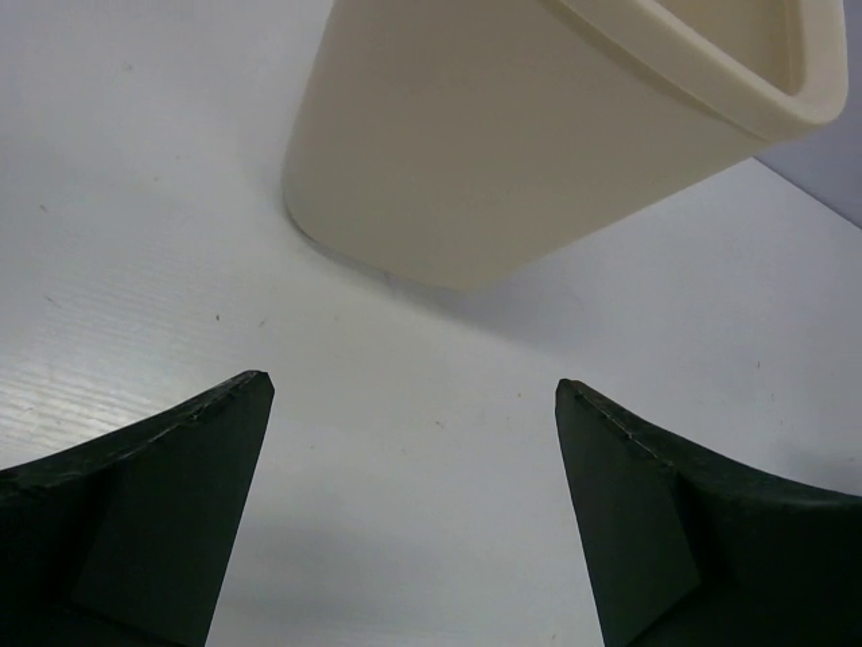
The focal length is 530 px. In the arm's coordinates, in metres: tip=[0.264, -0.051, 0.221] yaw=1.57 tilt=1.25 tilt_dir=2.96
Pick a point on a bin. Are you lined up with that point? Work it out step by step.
Bin: pixel (474, 134)
Spot straight below the gripper: (264, 451)
Offset right in the picture ≈ 0.041 m
Offset up in the picture ≈ 0.121 m
Picture right, in the arm's axes = (cos(yaw), sin(yaw)) = (cos(1.57), sin(1.57)) = (0.001, 1.000)
Picture up, in the arm's axes = (-sin(yaw), cos(yaw)) = (-1.000, 0.001)
Move = offset right × picture right + offset up × picture up = 0.041 × (0.001, 1.000) + 0.121 × (-1.000, 0.001) = (-0.121, 0.041) m
New position = tip + move = (0.264, -0.051) + (-0.121, 0.041) = (0.143, -0.010) m
Length of the move = √((-0.121)² + 0.041²) = 0.128 m
Lined up (within 0.02 m)? 0.128 ≥ 0.02, so no
